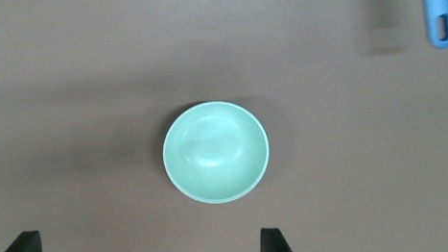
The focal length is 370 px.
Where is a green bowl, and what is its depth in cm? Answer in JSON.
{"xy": [214, 151], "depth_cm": 51.0}
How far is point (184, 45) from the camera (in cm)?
49.1
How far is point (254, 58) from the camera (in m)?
0.49
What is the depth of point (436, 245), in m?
0.54
